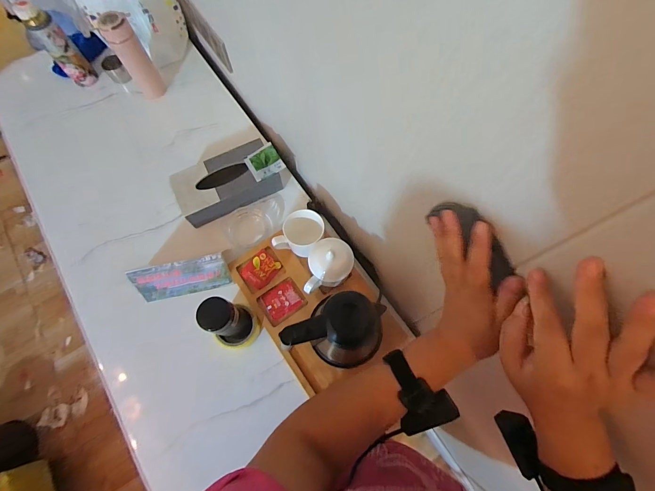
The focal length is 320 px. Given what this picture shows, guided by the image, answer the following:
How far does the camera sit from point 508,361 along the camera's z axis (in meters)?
0.305

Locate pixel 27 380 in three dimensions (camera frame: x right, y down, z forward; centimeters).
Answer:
(-138.6, 62.1, 146.7)

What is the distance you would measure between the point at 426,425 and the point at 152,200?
1057 mm

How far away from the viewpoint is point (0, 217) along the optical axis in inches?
67.18

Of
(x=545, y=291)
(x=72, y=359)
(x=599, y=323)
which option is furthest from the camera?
(x=72, y=359)

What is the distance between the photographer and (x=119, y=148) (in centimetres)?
98.3

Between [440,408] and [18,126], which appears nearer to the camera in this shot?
[440,408]

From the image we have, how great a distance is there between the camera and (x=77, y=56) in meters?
0.892

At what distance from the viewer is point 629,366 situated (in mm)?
242

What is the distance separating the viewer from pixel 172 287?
2.380 ft

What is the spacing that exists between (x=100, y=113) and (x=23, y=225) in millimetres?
1328

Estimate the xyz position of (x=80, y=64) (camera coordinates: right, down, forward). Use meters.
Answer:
(-0.698, -0.512, 0.900)

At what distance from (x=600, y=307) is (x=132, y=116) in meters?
1.211

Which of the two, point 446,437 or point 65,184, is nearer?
point 65,184

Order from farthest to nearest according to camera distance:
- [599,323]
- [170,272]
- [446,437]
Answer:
[446,437]
[170,272]
[599,323]

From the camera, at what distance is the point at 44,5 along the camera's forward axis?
1.698 metres

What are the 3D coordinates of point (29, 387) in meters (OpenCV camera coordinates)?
(-1.386, 0.659, 1.481)

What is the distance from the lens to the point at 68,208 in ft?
2.811

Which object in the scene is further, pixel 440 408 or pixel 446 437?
pixel 446 437

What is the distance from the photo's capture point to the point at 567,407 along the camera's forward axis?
0.281 m

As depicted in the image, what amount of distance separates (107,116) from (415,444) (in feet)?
5.306

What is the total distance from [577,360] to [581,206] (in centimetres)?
12.6
